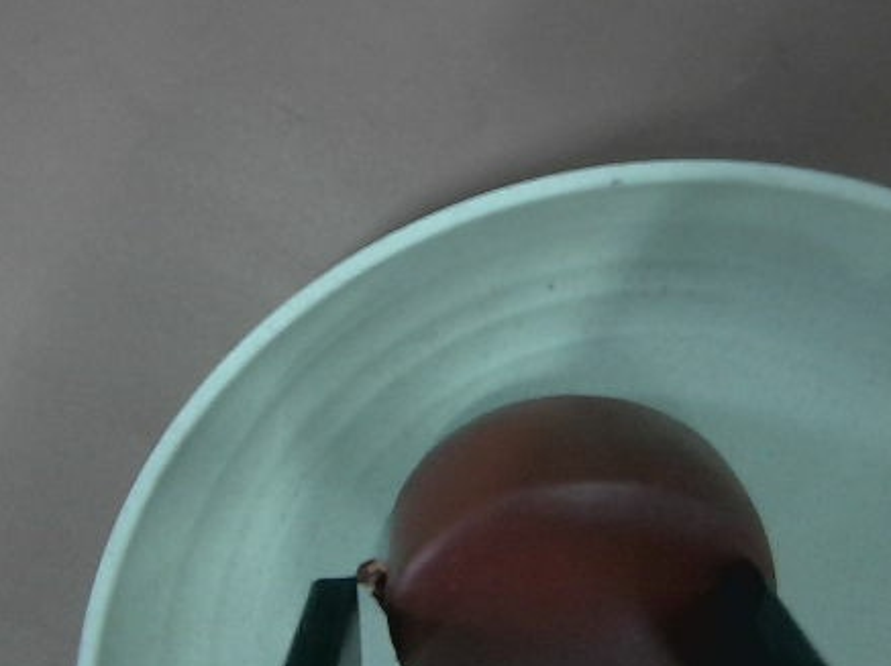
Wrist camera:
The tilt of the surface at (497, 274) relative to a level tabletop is 44°.
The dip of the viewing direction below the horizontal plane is 80°.
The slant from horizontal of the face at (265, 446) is 41°.
